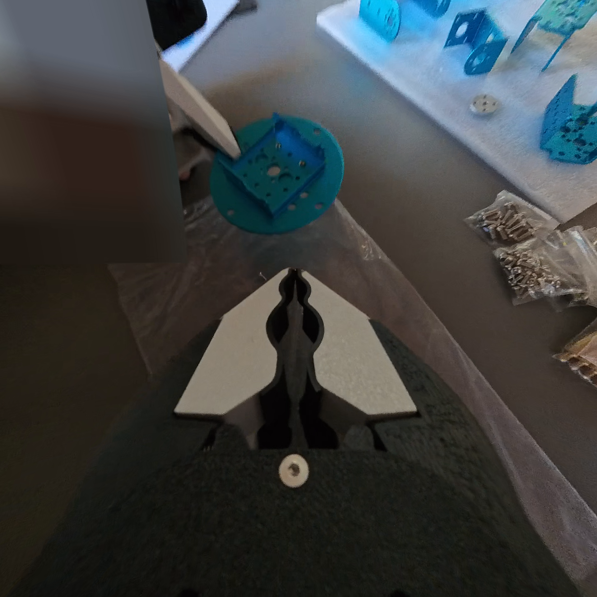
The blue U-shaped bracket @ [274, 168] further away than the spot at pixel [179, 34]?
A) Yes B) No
B
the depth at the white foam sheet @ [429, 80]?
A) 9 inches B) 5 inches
A
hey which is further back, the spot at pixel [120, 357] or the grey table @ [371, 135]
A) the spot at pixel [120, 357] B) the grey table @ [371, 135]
B
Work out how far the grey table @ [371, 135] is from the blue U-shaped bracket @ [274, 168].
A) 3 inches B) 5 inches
B
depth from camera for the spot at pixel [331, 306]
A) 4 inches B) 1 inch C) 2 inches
A
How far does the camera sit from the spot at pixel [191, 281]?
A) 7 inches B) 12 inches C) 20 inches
A
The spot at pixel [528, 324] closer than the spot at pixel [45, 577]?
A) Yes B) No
B
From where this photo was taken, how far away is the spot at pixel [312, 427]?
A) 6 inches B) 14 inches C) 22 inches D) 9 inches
A
